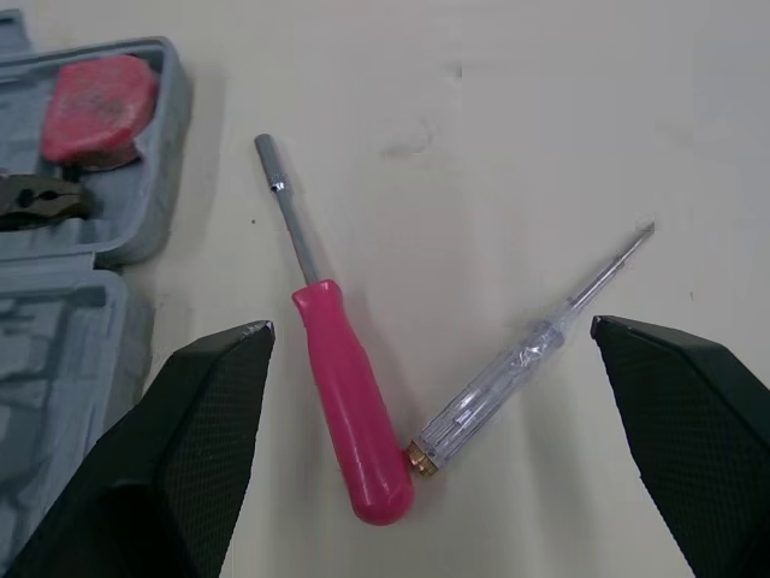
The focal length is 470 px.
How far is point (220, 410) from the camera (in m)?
0.072
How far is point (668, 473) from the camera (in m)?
0.076
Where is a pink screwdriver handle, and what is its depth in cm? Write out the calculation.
Pixel: (369, 458)
Opposite edges: (315, 284), (390, 521)
Size in pixels = sqrt((390 - 315)^2 + (521 - 284)^2) = 249 px
True size ≈ 8.8 cm
Distance from the camera = focal length * true size / size in pixels = 470 * 8.8 / 249 = 16.6 cm
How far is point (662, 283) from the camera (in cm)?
18.1
